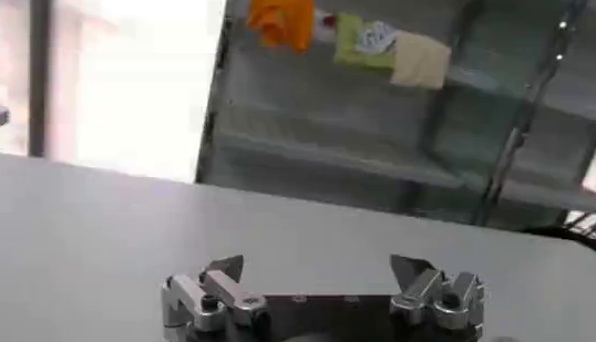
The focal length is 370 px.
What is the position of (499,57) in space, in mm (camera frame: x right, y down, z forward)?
(830, -471, 1503)

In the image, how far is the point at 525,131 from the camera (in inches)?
45.91

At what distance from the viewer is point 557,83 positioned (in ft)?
5.585

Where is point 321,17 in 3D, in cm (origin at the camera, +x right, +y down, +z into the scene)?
(7.4, -47.9, 113.7)

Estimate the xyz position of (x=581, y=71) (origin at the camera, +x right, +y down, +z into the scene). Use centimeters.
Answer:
(132.5, -46.7, 170.2)

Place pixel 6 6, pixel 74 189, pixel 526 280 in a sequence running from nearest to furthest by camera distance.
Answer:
pixel 74 189
pixel 526 280
pixel 6 6

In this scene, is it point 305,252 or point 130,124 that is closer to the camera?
point 305,252

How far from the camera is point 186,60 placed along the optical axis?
153.1 centimetres

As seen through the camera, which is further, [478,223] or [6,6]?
[6,6]

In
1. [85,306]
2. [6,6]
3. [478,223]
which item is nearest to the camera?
[85,306]

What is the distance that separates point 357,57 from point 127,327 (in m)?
0.960

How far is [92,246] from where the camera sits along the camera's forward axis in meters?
0.371

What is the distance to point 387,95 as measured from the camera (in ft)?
5.067

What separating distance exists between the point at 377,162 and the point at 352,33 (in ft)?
1.387

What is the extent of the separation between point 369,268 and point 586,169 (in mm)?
1990

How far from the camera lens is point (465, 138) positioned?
1650mm

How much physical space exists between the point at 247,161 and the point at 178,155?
37.8 centimetres

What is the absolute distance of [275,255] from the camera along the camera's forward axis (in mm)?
443

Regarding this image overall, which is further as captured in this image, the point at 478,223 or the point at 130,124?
the point at 130,124

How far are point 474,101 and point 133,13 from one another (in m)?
1.466

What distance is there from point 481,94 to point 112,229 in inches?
61.99

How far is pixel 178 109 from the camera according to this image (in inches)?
62.84

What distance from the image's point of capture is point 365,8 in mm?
1427
